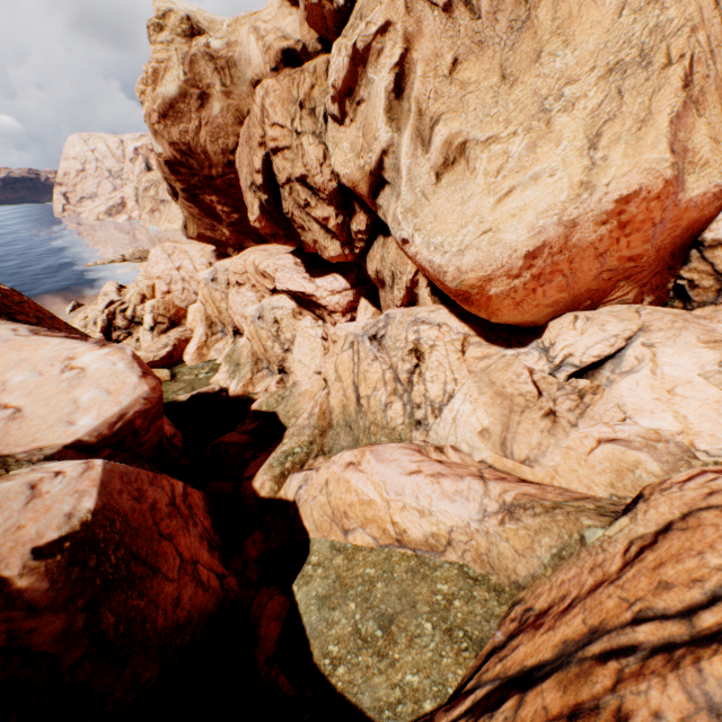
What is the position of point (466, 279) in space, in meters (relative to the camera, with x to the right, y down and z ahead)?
(3.36, -2.60, 11.48)

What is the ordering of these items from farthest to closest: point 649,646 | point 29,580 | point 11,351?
point 11,351 > point 29,580 > point 649,646

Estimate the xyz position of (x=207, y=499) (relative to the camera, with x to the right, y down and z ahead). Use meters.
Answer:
(-6.42, 5.76, 15.05)

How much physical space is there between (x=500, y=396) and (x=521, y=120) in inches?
375

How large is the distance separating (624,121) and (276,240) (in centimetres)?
1693

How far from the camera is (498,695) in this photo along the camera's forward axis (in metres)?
5.57

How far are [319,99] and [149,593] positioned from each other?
19887mm

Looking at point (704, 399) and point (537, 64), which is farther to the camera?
point (537, 64)

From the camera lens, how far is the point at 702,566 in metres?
4.78

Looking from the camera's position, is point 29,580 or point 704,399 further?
point 704,399

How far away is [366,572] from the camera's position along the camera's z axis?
10.9 meters

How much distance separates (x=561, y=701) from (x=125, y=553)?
8.79m

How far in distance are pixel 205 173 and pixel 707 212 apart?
98.4 ft

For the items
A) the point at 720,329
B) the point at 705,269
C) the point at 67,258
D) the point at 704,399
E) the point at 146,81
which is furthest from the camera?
the point at 67,258

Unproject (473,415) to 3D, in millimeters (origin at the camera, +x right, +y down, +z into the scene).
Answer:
(4334, 2112, 13938)

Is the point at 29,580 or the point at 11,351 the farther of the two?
the point at 11,351

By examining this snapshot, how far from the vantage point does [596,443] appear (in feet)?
35.9

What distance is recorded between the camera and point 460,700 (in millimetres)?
6352

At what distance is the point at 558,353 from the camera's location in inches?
525

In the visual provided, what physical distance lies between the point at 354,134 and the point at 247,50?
14.3 m

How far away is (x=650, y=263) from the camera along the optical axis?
1379 centimetres

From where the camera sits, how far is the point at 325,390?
732 inches

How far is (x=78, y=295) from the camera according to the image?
59.0 meters
